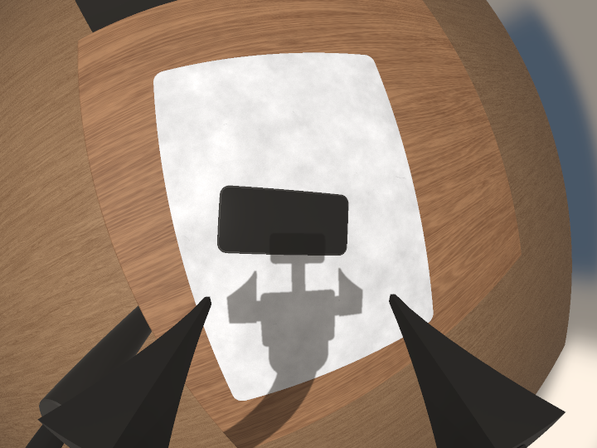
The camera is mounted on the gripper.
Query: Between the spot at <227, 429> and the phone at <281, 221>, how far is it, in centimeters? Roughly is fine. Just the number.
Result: 30
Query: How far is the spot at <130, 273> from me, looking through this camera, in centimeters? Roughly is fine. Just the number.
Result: 25
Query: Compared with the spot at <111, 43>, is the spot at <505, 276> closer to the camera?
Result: No.
